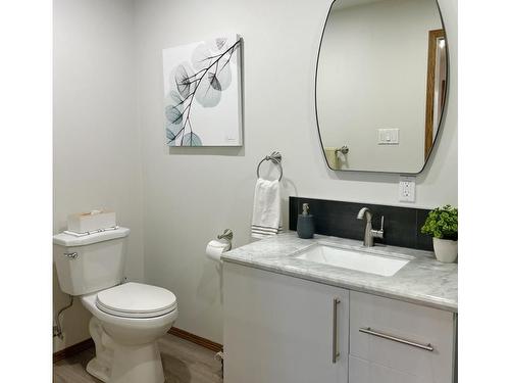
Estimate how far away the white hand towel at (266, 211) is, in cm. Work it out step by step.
Edges: (268, 179), (263, 237)
Actual size ≈ 32.1 cm
Size in the image = √((268 − 263)² + (237 − 179)²) = 58 px
Focal length ≈ 410 px
Distance = focal length × actual size / size in the image = 410 × 32.1 / 58 = 226.9 cm
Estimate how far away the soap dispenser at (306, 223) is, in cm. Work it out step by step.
Edges: (305, 202), (305, 239)
Actual size ≈ 18.9 cm
Size in the image = 239 − 202 = 37 px
Distance = focal length × actual size / size in the image = 410 × 18.9 / 37 = 209.4 cm
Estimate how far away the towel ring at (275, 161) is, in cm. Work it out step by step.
Edges: (278, 151), (278, 180)
Actual size ≈ 16.5 cm
Size in the image = 180 − 151 = 29 px
Distance = focal length × actual size / size in the image = 410 × 16.5 / 29 = 233.3 cm
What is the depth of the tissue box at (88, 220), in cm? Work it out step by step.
Edges: (67, 225), (116, 217)
Actual size ≈ 30.8 cm
Size in the image = √((116 − 67)² + (225 − 217)²) = 50 px
Distance = focal length × actual size / size in the image = 410 × 30.8 / 50 = 252.6 cm
